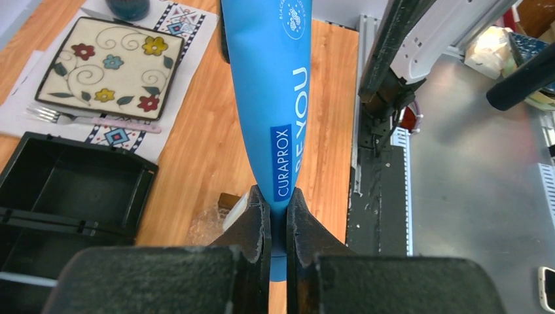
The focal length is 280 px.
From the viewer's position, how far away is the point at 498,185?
2.039 ft

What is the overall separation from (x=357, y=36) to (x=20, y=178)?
2.456ft

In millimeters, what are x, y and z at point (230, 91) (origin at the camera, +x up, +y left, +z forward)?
(144, 109, 594)

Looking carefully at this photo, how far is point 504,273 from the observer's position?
1.766ft

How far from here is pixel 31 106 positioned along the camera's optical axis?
1.607 feet

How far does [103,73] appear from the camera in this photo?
1.767 feet

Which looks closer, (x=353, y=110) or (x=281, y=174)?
(x=281, y=174)

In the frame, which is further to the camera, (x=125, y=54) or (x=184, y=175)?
(x=125, y=54)

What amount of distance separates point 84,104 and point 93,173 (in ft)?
0.419

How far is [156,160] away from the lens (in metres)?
0.501

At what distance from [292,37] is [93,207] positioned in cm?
49.2

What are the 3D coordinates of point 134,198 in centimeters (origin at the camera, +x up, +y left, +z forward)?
(-5.9, 22.6, 42.9)

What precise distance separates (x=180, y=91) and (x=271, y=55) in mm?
529

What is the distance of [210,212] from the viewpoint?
0.485m

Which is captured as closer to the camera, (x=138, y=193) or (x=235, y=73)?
(x=235, y=73)

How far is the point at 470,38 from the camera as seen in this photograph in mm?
745

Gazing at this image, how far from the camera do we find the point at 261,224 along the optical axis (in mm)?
94

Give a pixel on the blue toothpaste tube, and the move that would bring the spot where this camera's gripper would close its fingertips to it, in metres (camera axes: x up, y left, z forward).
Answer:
(271, 98), offset (0.037, 0.002, -0.057)
